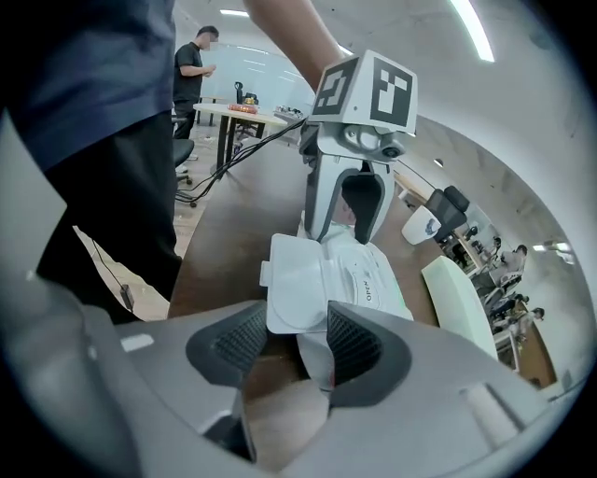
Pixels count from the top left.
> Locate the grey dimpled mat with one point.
I'd need a view that shows the grey dimpled mat, and this one doesn't.
